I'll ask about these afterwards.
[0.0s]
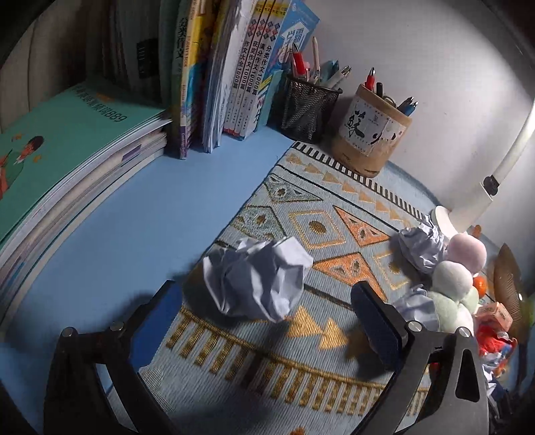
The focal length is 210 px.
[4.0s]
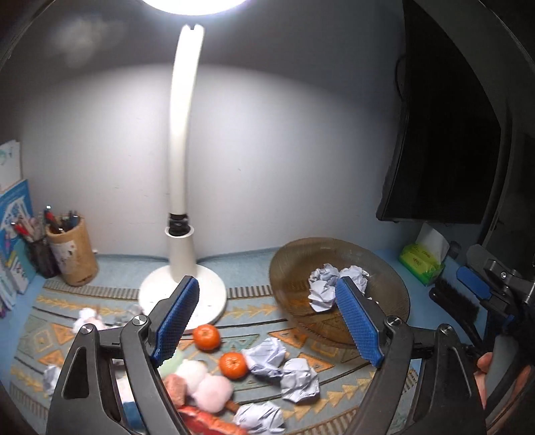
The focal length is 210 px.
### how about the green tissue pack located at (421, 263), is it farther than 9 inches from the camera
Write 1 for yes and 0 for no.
1

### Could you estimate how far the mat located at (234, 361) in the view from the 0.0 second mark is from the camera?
4.2 inches.

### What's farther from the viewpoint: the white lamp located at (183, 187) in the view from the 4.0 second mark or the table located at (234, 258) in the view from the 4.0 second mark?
The table.

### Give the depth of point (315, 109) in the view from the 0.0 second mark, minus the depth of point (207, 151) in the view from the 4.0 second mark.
-2.3 inches.

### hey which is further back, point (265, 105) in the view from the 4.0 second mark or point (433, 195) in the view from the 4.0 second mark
Point (433, 195) in the view from the 4.0 second mark.

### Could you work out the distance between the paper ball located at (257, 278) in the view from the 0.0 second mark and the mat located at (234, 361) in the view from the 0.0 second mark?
2.4 inches.

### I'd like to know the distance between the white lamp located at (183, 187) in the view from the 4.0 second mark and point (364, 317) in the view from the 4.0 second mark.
10.6 inches.

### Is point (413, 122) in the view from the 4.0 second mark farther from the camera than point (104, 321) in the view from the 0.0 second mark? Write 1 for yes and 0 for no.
1

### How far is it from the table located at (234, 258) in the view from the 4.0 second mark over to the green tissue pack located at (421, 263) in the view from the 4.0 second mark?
20.0 inches.

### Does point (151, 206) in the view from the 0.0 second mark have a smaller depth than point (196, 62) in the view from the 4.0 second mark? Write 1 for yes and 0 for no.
1

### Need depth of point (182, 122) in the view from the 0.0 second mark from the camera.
6.9 inches.

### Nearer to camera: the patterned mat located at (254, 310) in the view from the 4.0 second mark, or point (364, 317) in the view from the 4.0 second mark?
Point (364, 317) in the view from the 4.0 second mark.

